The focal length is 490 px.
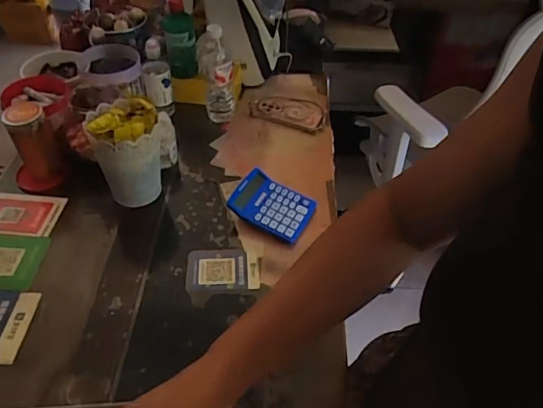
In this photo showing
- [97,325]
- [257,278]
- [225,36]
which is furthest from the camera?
[225,36]

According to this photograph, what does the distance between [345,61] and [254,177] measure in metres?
0.99

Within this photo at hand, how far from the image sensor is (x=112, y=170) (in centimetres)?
88.6

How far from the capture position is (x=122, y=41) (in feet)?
3.66

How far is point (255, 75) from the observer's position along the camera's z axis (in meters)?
1.24

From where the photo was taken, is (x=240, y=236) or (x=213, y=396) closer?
(x=213, y=396)

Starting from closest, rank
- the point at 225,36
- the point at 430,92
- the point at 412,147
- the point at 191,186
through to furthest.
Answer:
the point at 191,186 < the point at 225,36 < the point at 412,147 < the point at 430,92

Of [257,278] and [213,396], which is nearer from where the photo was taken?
[213,396]

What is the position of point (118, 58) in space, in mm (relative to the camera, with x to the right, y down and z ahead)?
(-351, -335, 1121)

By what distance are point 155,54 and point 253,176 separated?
375mm

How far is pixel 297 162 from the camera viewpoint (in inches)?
41.45

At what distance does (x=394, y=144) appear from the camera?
1.39m

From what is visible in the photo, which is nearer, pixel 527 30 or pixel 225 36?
pixel 527 30

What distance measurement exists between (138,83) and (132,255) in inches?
15.18

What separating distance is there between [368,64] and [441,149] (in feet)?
5.13

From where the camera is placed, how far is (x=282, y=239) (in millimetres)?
899

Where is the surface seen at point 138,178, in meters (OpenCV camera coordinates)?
(-0.246, -0.047, 0.901)

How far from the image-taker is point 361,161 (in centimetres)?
199.5

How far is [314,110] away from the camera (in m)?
1.17

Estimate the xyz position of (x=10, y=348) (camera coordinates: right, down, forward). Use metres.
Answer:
(-0.397, 0.219, 0.743)

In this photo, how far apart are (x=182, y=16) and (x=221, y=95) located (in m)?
0.20

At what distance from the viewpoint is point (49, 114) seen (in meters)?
0.97

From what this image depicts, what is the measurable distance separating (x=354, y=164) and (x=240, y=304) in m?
1.28
